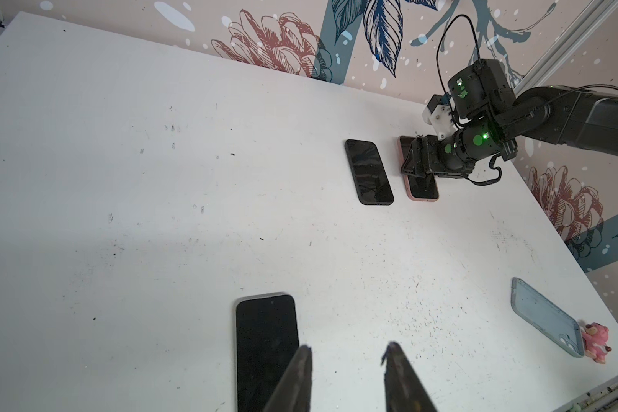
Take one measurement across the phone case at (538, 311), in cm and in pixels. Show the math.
Real span ≈ 16.3 cm
Edges: (511, 291), (583, 345)
Span in pixels = √((583 - 511)² + (345 - 291)²) = 90 px
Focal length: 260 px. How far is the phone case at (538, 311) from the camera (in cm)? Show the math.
Distance from the camera = focal length × real span / span in pixels = 260 × 16.3 / 90 = 47.1 cm
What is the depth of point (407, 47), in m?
0.648
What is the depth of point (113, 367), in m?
0.249
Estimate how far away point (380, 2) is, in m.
0.559
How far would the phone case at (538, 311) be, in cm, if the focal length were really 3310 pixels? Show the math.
Distance from the camera = focal length × real span / span in pixels = 3310 × 16.3 / 90 = 599.5 cm
